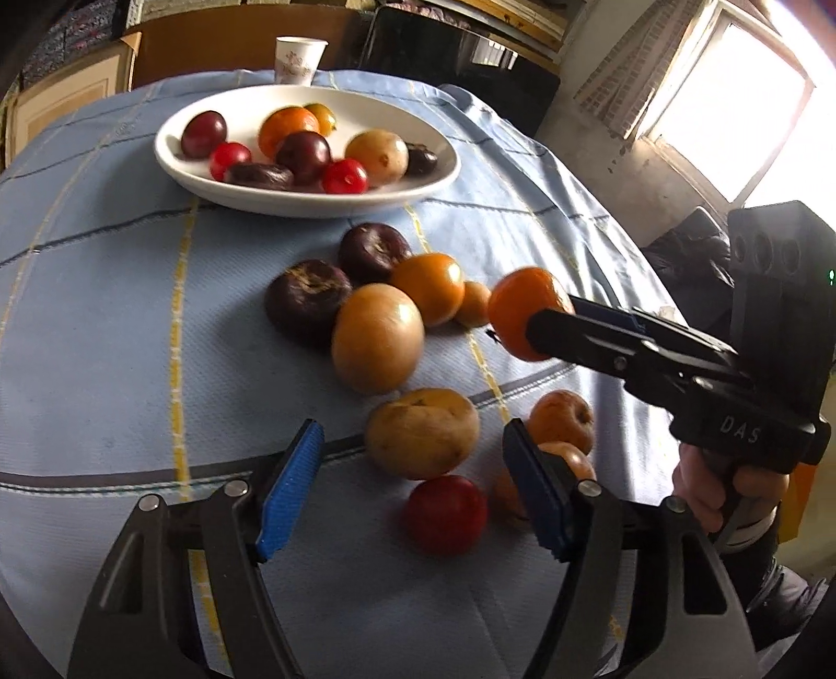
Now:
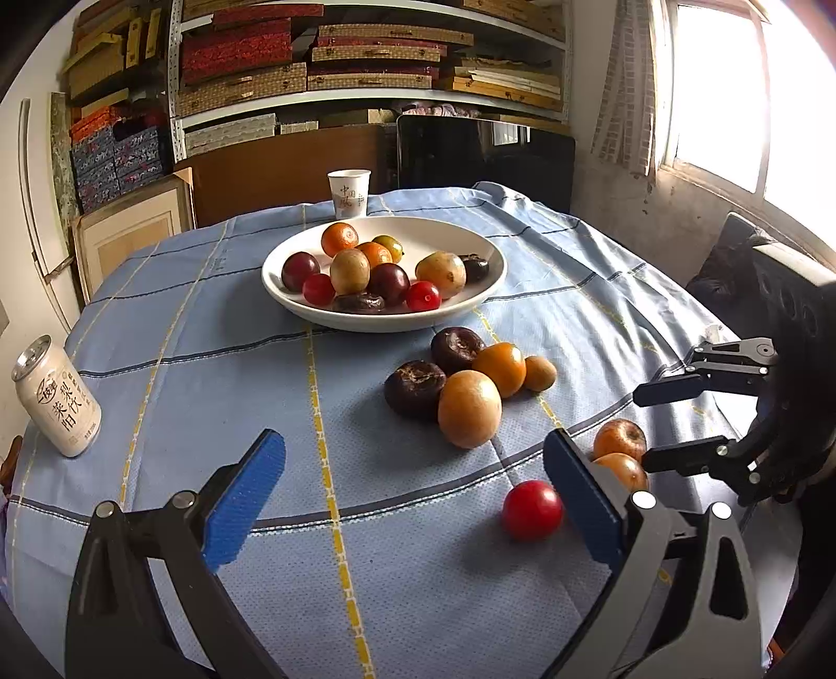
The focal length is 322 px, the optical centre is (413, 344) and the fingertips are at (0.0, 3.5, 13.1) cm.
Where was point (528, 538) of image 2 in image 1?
[439, 547]
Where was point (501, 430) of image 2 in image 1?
[414, 374]
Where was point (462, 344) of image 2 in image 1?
[382, 247]
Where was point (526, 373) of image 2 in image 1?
[463, 300]
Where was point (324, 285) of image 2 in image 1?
[232, 157]
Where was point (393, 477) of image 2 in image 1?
[261, 426]
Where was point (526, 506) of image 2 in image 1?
[443, 510]
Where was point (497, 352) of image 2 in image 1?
[427, 264]
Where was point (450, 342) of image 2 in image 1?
[366, 241]
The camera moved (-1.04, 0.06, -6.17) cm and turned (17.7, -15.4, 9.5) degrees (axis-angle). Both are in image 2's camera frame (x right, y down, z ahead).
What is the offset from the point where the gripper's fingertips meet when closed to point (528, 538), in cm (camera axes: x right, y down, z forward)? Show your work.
In image 1: (439, 547)
Lens distortion: noticeable, but triangulation still works here
Without the rotation = (439, 547) rotated by (-17.7, 15.4, -9.5) degrees = (615, 739)
Parallax in y = 739 - 538 = 201 px
Pixels from centre = 739 - 344 = 395 px
Depth = (focal length * move down - pixels from centre * move ahead) / parallax = (322 * 0.06 - 395 * (-6.17)) / 201 = (19.32 - (-2437.15)) / 201 = 2456.47 / 201 = 12.2 cm
Right of the camera: about 5.3 cm
Down from the camera: about 8.9 cm
From the fingertips = (right, down, depth) - fingertips = (5.3, 8.9, 12.2) - (0.0, 3.5, 13.1) = (5.3, 5.4, -0.9) cm
If I closed now, would that point be between the fingertips? no
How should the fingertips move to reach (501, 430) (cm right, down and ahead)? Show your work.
In image 1: (414, 374)
Lens distortion: too large to triangulate
Depth: about 20.3 cm
Right of the camera: about 5.8 cm
Down from the camera: about 5.7 cm
From the fingertips = (right, down, depth) - fingertips = (5.8, 5.7, 20.3) - (0.0, 3.5, 13.1) = (5.8, 2.2, 7.2) cm
If I closed now, would that point be between the fingertips? no
